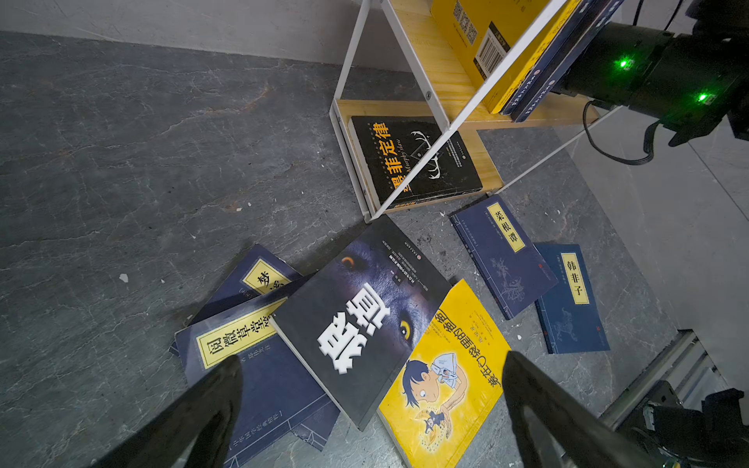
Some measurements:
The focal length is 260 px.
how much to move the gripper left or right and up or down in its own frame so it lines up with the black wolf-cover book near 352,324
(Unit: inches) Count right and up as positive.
[-0.9, -5.7]

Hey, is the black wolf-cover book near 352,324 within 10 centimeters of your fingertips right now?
No.

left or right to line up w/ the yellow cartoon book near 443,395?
right

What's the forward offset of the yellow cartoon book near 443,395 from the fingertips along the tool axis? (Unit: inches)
5.5

